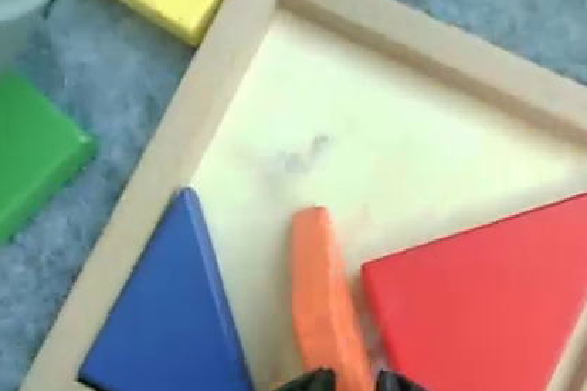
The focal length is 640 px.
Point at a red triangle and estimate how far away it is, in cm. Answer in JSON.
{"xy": [502, 303], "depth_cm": 14.1}
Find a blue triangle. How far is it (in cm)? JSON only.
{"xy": [169, 327], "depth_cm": 13.8}
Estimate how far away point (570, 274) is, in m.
0.143
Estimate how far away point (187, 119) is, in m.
0.146
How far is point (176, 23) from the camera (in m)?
0.149
